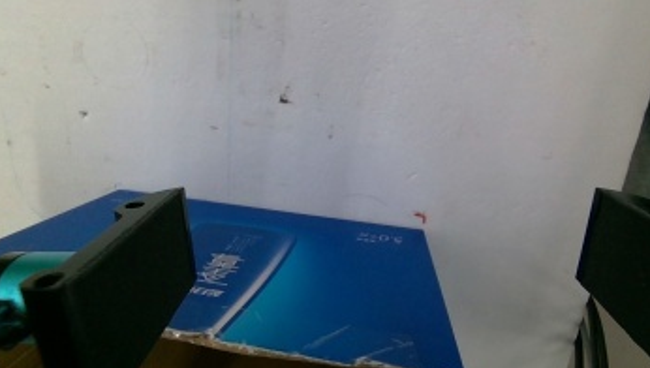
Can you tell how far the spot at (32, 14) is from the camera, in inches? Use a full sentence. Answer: The camera is separated from the spot at (32, 14) by 12.0 inches.
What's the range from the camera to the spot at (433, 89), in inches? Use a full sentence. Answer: Along the camera's viewing axis, the spot at (433, 89) is 11.3 inches out.
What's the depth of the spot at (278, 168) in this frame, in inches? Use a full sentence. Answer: In this image, the depth of the spot at (278, 168) is roughly 12.4 inches.
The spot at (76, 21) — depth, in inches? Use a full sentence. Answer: The depth of the spot at (76, 21) is 11.9 inches.
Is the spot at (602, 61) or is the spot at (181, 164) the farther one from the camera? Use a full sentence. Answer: Of the two, the spot at (602, 61) and the spot at (181, 164), the farther is the spot at (181, 164).
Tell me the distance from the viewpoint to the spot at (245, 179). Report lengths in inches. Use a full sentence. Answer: The z-distance from the camera to the spot at (245, 179) is 12.6 inches.
